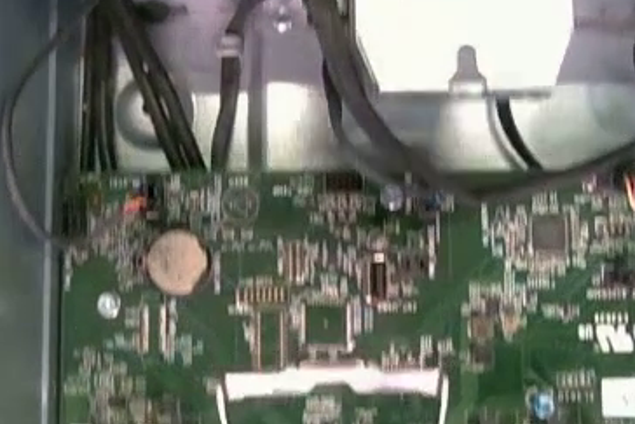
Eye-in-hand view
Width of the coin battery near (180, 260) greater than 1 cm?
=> Yes
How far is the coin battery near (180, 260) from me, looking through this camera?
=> 8.9 in.
